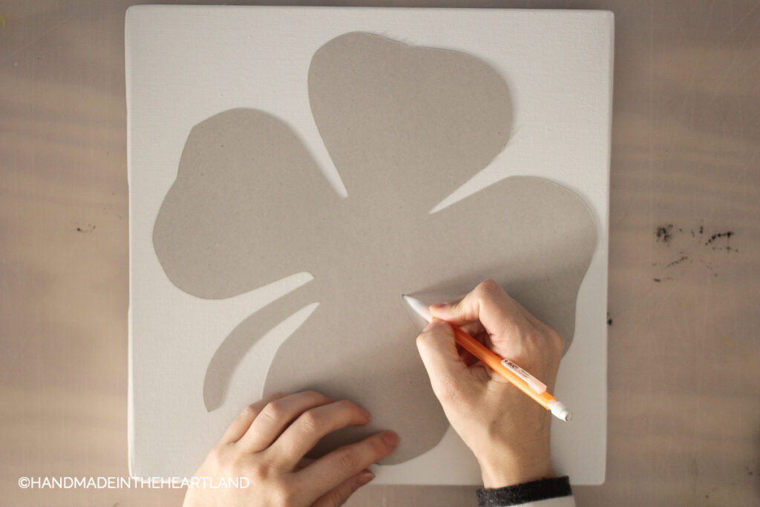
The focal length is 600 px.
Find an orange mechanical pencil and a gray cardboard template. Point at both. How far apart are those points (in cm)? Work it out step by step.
Orange mechanical pencil: at (501, 366), depth ≈ 34.7 cm
Gray cardboard template: at (369, 230), depth ≈ 39.2 cm
Offset in the image plane ≈ 11.1 cm
Depth offset = 39.2 - 34.7 = 4.5 cm
Distance = sqrt(offset in the image plane^2 + depth offset^2) = sqrt(11.1^2 + 4.5^2) = 12.0 cm
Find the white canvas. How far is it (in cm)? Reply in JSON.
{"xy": [243, 74], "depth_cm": 39.5}
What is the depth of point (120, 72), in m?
0.410
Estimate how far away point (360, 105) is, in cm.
39.4
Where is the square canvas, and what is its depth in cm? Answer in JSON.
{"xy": [357, 215], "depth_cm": 39.2}
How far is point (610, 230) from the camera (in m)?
0.410
